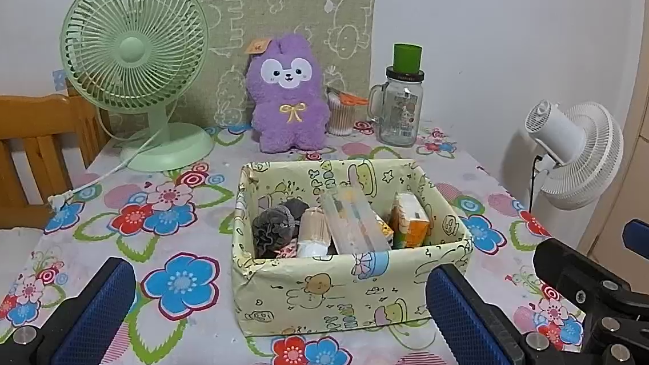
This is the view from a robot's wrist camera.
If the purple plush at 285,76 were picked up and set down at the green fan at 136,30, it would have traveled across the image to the left.
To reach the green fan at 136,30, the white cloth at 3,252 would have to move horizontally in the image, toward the right.
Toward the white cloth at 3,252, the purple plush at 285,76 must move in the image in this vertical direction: down.
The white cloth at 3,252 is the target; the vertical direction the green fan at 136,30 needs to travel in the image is down.
